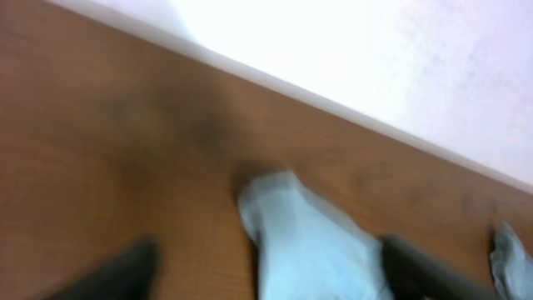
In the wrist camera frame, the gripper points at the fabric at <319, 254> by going down.
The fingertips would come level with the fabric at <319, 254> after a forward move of 13 centimetres.
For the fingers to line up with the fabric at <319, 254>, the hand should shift 5 centimetres right.
